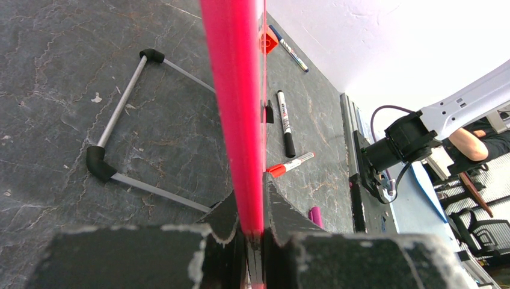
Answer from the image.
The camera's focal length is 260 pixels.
**How distant is the marker pen at <280, 168> from the gripper fingertips? Give it in mm.**
175 mm.

